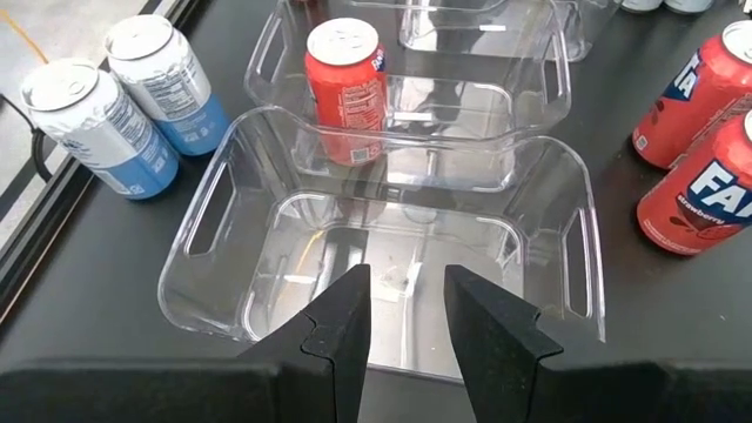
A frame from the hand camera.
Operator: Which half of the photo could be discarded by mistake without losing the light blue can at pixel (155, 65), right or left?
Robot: right
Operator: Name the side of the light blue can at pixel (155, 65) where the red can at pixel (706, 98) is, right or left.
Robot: right
